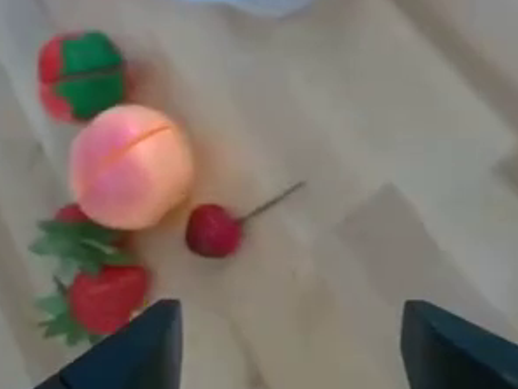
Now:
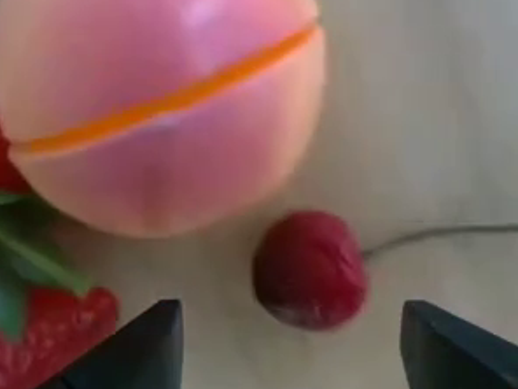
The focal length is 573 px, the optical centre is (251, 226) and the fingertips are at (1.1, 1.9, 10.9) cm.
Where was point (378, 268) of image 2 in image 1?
[255, 227]
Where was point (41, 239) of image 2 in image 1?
[106, 239]
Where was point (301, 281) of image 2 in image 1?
[204, 239]
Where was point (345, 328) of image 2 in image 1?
[235, 255]
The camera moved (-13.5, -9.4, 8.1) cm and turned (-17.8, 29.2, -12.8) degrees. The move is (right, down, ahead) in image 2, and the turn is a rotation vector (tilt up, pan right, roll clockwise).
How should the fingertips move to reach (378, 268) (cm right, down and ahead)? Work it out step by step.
Same point in image 1: (255, 227)
Lens distortion: small
Corrected for the turn = (255, 227) rotated by (17.8, -29.2, 12.8) degrees = (-50, -10)
Disparity in x = -50 - 378 = -428 px
Pixels from centre = -50 - 251 = -301 px
Depth = (focal length × move right - pixels from centre × move ahead) / disparity = (573 × (-13.5) - (-301) × 8.1) / (-428) = (-7735.5 - (-2438.1)) / (-428) = -5297.4 / (-428) = 12.4 cm
Right of the camera = (x - centre x) × depth / focal length = (378 - 251) × 12.4 / 573 = 2.7 cm
Down from the camera = (y - centre y) × depth / focal length = (268 - 226) × 12.4 / 573 = 0.9 cm
From the fingertips = (right, down, depth) - fingertips = (2.7, 0.9, 12.4) - (1.1, 1.9, 10.9) = (1.6, -1.0, 1.5) cm
If I closed now, would that point be between the fingertips? no
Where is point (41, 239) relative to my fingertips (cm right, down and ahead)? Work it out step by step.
Same point in image 1: (106, 239)
Lens distortion: small
Corrected for the turn = (106, 239) rotated by (17.8, -29.2, 12.8) degrees = (-289, -65)
Disparity in x = -289 - 41 = -330 px
Pixels from centre = -289 - 251 = -540 px
Depth = (focal length × move right - pixels from centre × move ahead) / disparity = (573 × (-13.5) - (-540) × 8.1) / (-330) = (-7735.5 - (-4374)) / (-330) = -3361.5 / (-330) = 10.2 cm
Right of the camera = (x - centre x) × depth / focal length = (41 - 251) × 10.2 / 573 = -3.7 cm
Down from the camera = (y - centre y) × depth / focal length = (239 - 226) × 10.2 / 573 = 0.2 cm
From the fingertips = (right, down, depth) - fingertips = (-3.7, 0.2, 10.2) - (1.1, 1.9, 10.9) = (-4.8, -1.7, -0.7) cm
If I closed now, would that point be between the fingertips? maybe
